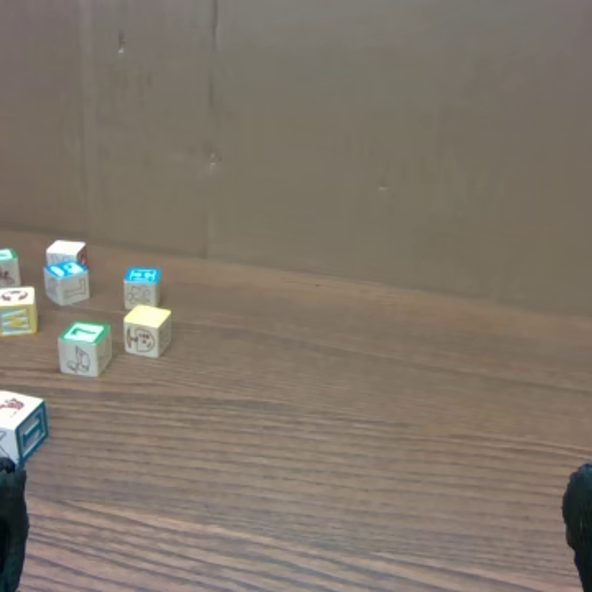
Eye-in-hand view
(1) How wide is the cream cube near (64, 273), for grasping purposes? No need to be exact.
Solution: Looks like 39 mm.
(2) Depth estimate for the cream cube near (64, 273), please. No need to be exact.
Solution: Roughly 497 mm from the viewpoint.
